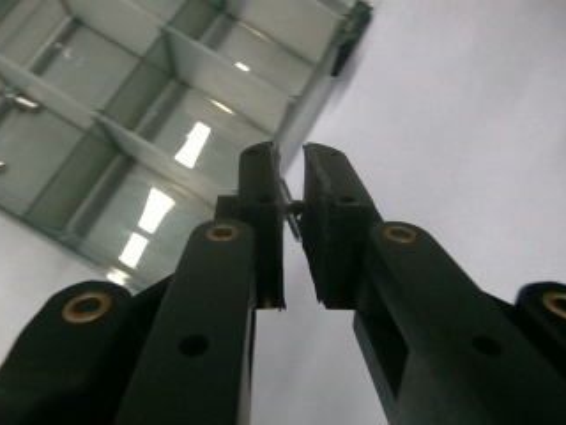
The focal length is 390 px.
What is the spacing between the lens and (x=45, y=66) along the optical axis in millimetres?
187

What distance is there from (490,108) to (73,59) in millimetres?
236

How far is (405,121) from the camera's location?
0.221 metres

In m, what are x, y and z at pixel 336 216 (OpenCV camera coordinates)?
(0.011, 0.001, 0.083)

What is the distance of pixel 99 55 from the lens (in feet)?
0.635

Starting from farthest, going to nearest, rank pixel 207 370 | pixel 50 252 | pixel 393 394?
pixel 50 252, pixel 393 394, pixel 207 370

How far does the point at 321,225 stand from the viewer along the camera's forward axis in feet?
0.300

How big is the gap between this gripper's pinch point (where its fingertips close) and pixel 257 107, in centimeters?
8.9

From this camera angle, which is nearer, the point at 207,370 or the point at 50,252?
the point at 207,370

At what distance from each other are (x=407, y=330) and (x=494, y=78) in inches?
9.04

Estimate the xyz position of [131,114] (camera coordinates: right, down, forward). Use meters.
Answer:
(-0.071, -0.046, 0.176)

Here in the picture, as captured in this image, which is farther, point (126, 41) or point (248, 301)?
point (126, 41)

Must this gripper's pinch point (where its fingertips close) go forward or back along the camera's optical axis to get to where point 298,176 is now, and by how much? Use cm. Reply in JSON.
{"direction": "forward", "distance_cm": 9.5}

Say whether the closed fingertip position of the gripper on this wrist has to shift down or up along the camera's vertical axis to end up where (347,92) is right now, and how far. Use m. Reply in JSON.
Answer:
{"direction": "up", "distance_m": 0.062}

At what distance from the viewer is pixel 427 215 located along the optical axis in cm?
21.3

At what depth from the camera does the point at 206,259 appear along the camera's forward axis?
0.071 m

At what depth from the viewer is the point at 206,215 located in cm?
19.0

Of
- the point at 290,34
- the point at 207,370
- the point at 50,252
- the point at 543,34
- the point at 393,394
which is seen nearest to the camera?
the point at 207,370

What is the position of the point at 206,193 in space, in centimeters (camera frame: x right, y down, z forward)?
(-3.6, -0.9, 17.6)

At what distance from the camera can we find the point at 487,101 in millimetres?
234

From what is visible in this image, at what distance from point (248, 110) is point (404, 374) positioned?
0.501ft

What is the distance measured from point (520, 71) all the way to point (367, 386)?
21.1 cm

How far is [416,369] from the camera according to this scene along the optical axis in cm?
6.1

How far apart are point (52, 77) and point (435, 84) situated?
0.211 m

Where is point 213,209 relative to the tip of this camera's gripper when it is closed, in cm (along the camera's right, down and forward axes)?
(-3.5, 0.3, 8.3)

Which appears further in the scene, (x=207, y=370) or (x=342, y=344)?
(x=342, y=344)
